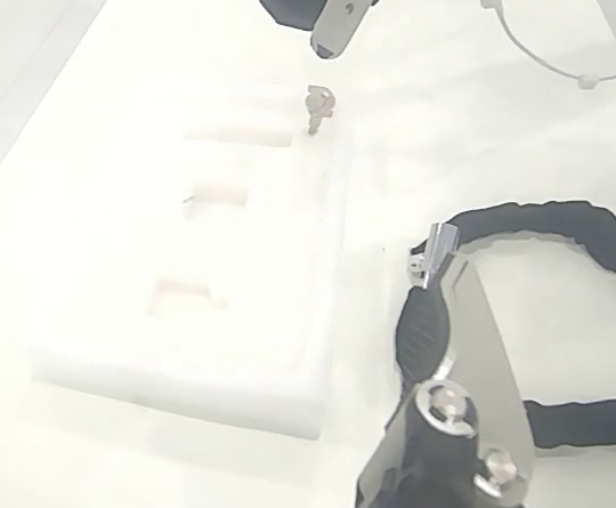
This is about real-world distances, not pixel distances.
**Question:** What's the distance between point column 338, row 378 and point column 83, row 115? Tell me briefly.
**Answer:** Roughly 0.370 meters in a straight line.

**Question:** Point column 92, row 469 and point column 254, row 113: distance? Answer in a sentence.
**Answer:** My estimate is 0.329 meters.

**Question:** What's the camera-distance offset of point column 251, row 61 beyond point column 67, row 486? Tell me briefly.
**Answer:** By about 0.289 meters.

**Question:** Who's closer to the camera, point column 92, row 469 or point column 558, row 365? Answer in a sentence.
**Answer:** I'd say point column 92, row 469.

